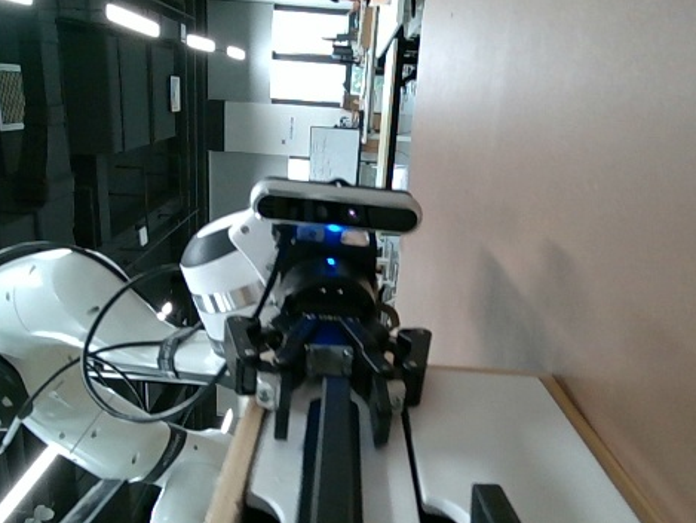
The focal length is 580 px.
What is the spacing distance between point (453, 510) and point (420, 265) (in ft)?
2.795

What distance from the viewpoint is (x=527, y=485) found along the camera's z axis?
0.278 m

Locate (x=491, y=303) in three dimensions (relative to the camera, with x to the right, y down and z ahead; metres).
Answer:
(0.146, 0.043, 0.584)

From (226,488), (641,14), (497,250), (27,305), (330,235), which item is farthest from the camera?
(27,305)

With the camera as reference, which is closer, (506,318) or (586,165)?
(586,165)

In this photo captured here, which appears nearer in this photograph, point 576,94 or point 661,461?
point 661,461

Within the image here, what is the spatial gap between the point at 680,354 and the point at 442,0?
0.957 meters

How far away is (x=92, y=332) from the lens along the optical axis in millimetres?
602

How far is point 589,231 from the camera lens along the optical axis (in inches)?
14.45

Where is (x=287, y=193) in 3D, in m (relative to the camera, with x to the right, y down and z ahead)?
(-0.042, -0.046, 0.394)

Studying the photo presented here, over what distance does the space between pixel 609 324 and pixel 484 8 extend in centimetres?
51.3

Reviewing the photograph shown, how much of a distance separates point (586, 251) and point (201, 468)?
694 millimetres

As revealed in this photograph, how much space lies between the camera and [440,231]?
91.8 centimetres

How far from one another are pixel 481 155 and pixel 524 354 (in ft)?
0.925

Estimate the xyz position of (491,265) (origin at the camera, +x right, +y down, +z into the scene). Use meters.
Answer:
(0.149, 0.004, 0.596)

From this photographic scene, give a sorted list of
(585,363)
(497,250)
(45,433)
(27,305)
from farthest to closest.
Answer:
1. (45,433)
2. (27,305)
3. (497,250)
4. (585,363)

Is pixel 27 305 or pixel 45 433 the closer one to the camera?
pixel 27 305

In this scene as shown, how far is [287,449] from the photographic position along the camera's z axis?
0.971 ft

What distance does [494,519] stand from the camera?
125mm

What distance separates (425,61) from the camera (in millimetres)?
1239

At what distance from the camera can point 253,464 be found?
0.927 ft

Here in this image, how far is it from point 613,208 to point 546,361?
13.4 centimetres

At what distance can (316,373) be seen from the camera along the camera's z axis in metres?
0.349
